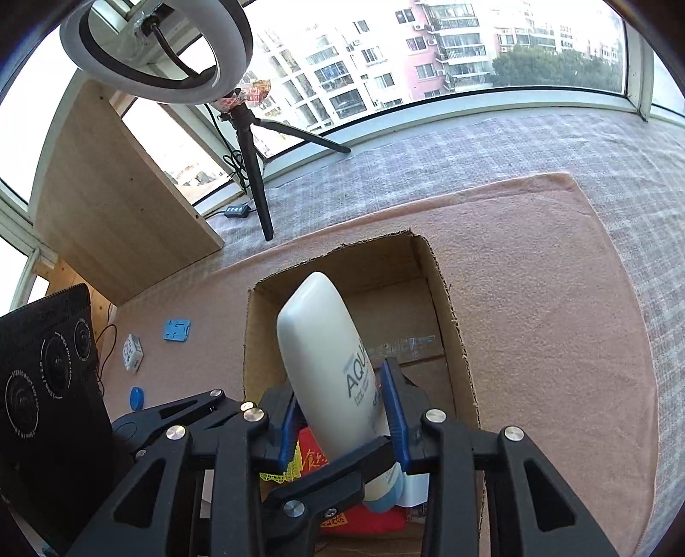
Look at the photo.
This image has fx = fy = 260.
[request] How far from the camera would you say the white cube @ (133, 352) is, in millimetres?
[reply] Its depth is about 393 mm.
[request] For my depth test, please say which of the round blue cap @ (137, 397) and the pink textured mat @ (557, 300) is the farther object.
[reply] Looks like the round blue cap.
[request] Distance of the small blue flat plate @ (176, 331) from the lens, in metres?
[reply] It's about 0.379 m away.
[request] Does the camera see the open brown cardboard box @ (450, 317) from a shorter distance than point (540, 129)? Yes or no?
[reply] Yes.
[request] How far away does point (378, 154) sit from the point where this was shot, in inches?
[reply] Looks like 14.0 in.
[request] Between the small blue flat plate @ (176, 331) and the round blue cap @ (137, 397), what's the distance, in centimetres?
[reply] Approximately 17.3 cm.
